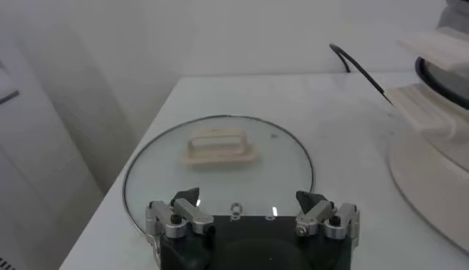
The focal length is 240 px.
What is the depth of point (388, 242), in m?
0.27
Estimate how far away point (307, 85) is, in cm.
57.8
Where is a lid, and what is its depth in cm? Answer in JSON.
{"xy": [233, 155], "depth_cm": 34.3}
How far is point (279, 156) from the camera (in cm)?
37.5
